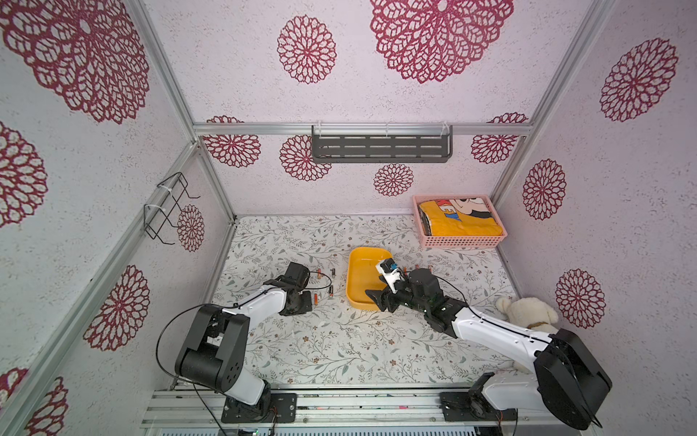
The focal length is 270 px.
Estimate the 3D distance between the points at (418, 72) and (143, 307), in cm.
105.8
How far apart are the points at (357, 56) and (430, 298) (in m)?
0.718
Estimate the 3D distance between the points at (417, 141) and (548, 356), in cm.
74.9
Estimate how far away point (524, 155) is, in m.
1.015
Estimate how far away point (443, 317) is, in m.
0.611
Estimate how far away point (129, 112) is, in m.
0.692
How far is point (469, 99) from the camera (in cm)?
90.1
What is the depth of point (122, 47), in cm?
67.6
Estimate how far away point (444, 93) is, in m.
0.884
